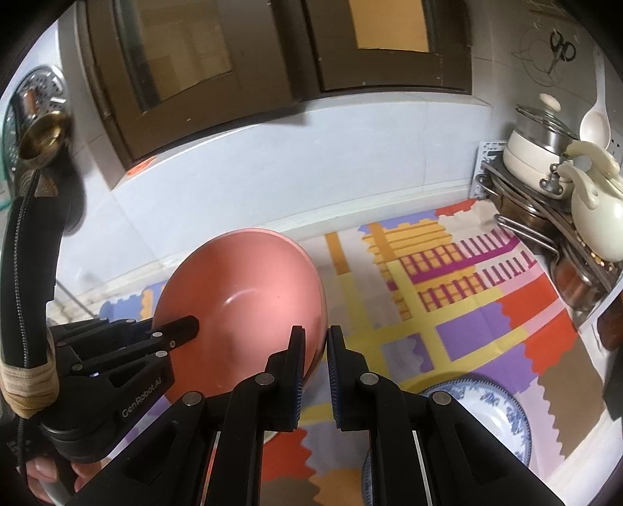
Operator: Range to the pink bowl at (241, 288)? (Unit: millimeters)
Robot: 186
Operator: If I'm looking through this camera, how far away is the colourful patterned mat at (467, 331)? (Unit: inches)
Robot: 11.6
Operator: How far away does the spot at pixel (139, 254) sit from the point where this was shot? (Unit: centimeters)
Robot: 41.3
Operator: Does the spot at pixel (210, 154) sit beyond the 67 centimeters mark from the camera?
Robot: no
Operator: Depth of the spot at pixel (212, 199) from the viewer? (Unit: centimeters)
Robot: 37.7
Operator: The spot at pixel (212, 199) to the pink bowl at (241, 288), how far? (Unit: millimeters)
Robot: 263
